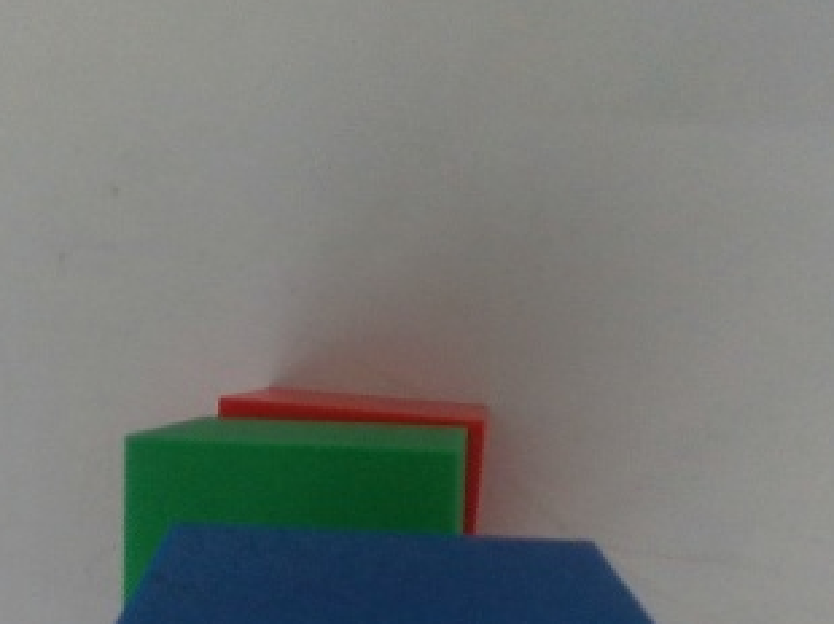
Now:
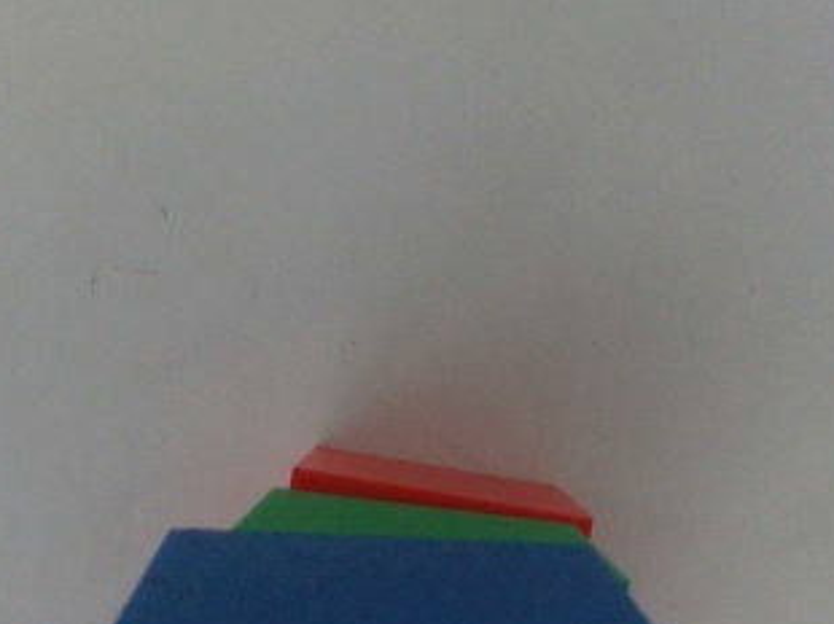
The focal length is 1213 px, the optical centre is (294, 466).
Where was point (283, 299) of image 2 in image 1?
[227, 259]
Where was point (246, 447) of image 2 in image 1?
[205, 394]
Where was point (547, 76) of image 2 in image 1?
[446, 34]
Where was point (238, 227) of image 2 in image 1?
[182, 197]
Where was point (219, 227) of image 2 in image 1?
[165, 199]
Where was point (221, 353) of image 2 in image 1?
[177, 312]
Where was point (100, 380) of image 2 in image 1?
[74, 345]
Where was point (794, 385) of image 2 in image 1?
[697, 294]
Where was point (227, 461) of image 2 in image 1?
[190, 407]
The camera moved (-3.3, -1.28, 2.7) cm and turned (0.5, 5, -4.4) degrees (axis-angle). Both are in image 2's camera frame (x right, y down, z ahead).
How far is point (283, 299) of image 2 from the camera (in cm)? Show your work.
In image 1: (227, 259)
Lens distortion: small
With the camera's turn undone = (227, 259) rotated by (-0.5, -5, 4.4) degrees = (136, 260)
Shift in x = 136 - 283 = -147 px
Pixels from centre = 136 - 294 = -158 px
Depth = (focal length * move right - pixels from centre * move ahead) / shift = (1213 * (-3.3) - (-158) * 2.7) / (-147) = (-4002.9 - (-426.6)) / (-147) = -3576.3 / (-147) = 24.3 cm
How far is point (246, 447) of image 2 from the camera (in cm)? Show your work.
In image 1: (205, 394)
Lens distortion: small
With the camera's turn undone = (205, 394) rotated by (-0.5, -5, 4.4) degrees = (103, 393)
Shift in x = 103 - 246 = -143 px
Pixels from centre = 103 - 294 = -191 px
Depth = (focal length * move right - pixels from centre * move ahead) / shift = (1213 * (-3.3) - (-191) * 2.7) / (-143) = (-4002.9 - (-515.7)) / (-143) = -3487.2 / (-143) = 24.4 cm
